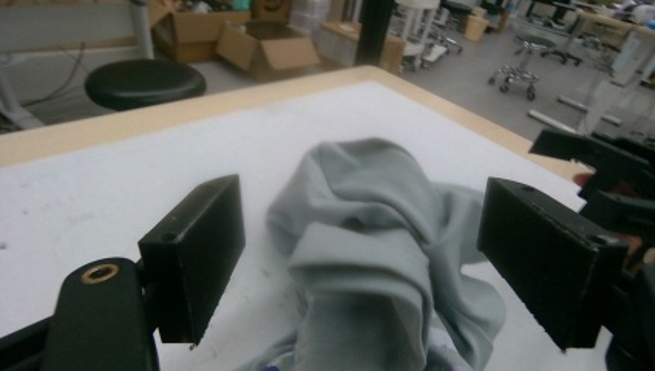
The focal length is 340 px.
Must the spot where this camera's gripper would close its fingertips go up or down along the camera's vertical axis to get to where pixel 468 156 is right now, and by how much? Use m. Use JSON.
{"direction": "up", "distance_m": 0.045}

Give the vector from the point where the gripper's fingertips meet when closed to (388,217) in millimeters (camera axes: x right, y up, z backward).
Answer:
(22, -9, -63)

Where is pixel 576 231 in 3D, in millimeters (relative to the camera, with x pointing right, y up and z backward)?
(52, -9, -69)

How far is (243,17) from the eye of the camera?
2.166m

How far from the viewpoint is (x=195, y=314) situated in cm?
7.1

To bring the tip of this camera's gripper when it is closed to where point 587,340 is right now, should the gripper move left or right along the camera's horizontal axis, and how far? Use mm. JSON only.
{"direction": "right", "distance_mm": 45}

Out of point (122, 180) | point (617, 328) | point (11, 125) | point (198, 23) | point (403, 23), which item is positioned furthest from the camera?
point (403, 23)

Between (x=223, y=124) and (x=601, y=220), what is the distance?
35.6 cm

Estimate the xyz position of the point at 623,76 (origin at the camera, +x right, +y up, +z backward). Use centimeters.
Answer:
(179.0, 66.5, -202.0)

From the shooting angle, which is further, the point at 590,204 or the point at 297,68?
the point at 297,68

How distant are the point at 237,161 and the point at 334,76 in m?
0.334

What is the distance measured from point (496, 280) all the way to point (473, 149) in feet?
0.744

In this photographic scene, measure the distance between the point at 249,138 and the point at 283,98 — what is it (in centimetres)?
13.5

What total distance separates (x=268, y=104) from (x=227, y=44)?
1.884 metres

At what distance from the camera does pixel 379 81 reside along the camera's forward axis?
2.053 feet

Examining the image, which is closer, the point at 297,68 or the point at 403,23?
the point at 297,68

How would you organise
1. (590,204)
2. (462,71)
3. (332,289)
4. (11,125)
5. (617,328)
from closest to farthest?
(617,328) → (332,289) → (590,204) → (11,125) → (462,71)

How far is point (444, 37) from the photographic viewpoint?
344.8 cm

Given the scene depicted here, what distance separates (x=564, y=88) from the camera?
3122 millimetres

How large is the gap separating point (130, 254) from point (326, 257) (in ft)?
0.551

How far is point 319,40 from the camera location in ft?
7.791

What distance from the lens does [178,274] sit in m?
0.067

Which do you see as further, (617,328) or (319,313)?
(319,313)

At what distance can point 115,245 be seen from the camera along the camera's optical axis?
239mm

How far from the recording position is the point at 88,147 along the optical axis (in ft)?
1.061

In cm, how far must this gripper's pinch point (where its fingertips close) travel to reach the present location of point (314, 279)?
5.0

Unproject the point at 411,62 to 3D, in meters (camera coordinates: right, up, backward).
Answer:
(0.694, 1.028, -2.784)
